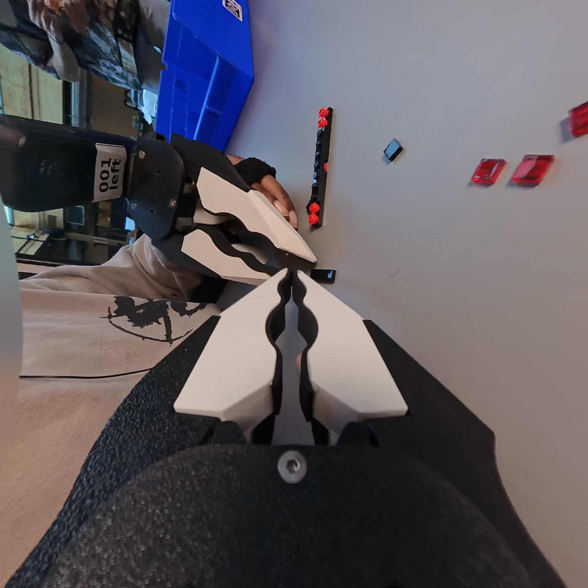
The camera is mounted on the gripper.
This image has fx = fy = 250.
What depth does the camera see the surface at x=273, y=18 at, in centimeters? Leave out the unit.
30.1
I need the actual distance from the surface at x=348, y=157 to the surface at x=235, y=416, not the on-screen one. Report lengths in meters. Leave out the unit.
0.166
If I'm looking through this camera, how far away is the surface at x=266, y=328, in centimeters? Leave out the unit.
9.0
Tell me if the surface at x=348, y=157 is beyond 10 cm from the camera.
Yes.
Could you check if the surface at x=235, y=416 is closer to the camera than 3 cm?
No.
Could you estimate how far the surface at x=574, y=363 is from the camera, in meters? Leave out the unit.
0.072
